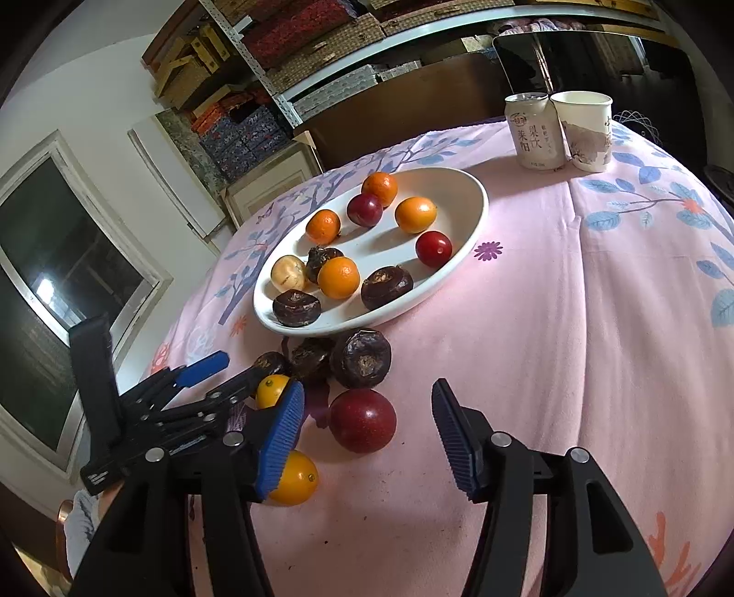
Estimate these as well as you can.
In the real world, how wide is the red fruit located at (x=363, y=421)? [cm] Answer in a sentence.
Answer:
Side to side, the width of the red fruit located at (x=363, y=421) is about 3.7 cm.
Along the viewing direction, how far away is the dark brown fruit located at (x=388, y=283)? [cm] Answer in a sentence.
Answer:
The z-distance from the camera to the dark brown fruit located at (x=388, y=283) is 20.3 cm.
The white plate — depth? [cm] Tell me briefly.
Answer:
The camera depth at the white plate is 26.1 cm.
If you stretched a string from the dark brown fruit located at (x=388, y=283) straight to the white plate located at (x=457, y=194), how long would it be? [cm] Answer in a sentence.
Answer:
Measured in 3D, the distance from the dark brown fruit located at (x=388, y=283) to the white plate located at (x=457, y=194) is 13.9 cm.
Identify whichever of the small red tomato located at (x=434, y=249) and the red fruit located at (x=363, y=421) lies farther from the camera. Answer in a sentence.
Answer:
Given the small red tomato located at (x=434, y=249) and the red fruit located at (x=363, y=421), the farther one from the lens is the small red tomato.
